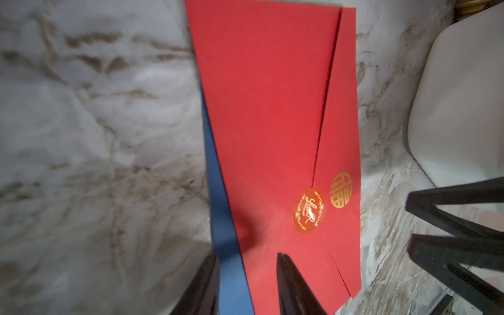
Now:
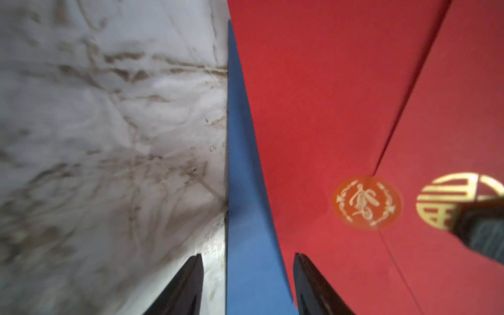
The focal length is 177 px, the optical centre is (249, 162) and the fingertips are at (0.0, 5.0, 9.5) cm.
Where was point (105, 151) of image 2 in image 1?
[74, 164]
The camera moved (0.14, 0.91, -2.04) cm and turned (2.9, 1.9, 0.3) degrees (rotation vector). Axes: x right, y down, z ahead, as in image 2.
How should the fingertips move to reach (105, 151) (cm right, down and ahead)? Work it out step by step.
In image 1: (74, 164)
Lens distortion: small
Without the rotation = (74, 164) rotated by (-2.9, -1.9, -0.3) degrees = (62, 174)
Parallax in x = 62 - 105 = -43 px
Pixels from centre = 62 - 249 = -187 px
Depth = (focal length * move right - pixels from centre * move ahead) / parallax = (177 * 0.14 - (-187) * (-2.04)) / (-43) = (24.78 - 381.48) / (-43) = -356.7 / (-43) = 8.3 cm
Right of the camera = (x - centre x) * depth / focal length = (105 - 249) * 8.3 / 177 = -6.8 cm
Down from the camera = (y - centre y) * depth / focal length = (151 - 162) * 8.3 / 177 = -0.5 cm
Offset = (right, down, depth) - fingertips = (-6.8, -0.5, 8.3) - (0.0, 5.0, 9.5) = (-6.8, -5.5, -1.2) cm
Would the fingertips close on that exact spot? no
